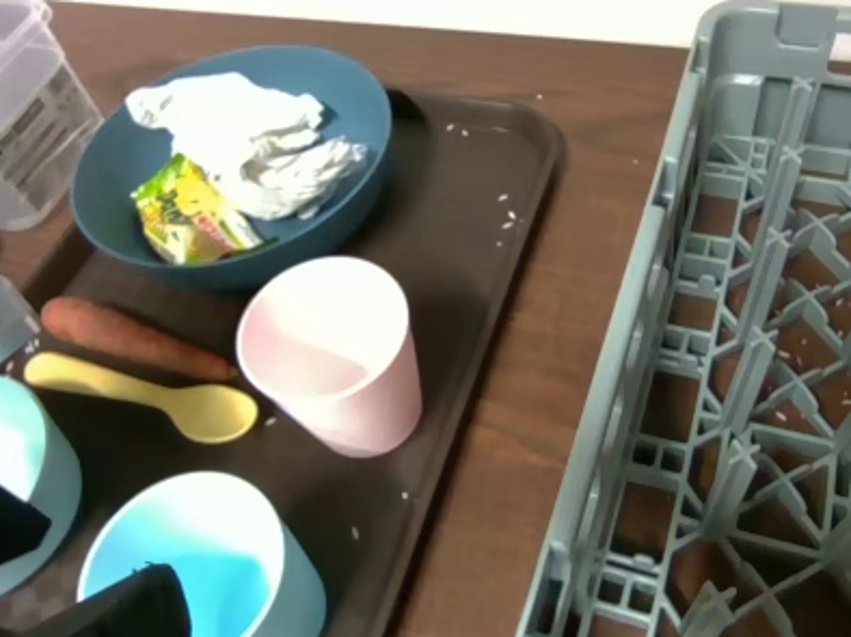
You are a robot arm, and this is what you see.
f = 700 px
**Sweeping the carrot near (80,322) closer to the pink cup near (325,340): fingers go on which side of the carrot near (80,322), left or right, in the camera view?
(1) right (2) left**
(2)

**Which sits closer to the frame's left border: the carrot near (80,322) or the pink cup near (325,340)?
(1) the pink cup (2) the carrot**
(2)

